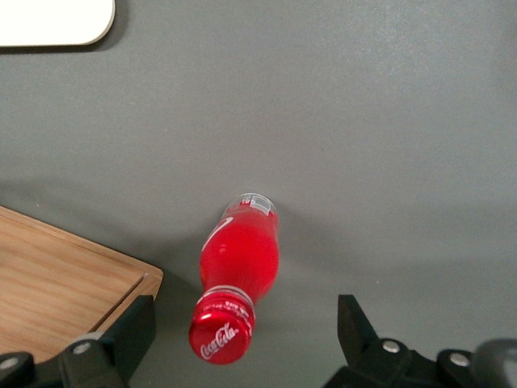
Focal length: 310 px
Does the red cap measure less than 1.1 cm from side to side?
No

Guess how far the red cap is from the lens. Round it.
13 cm

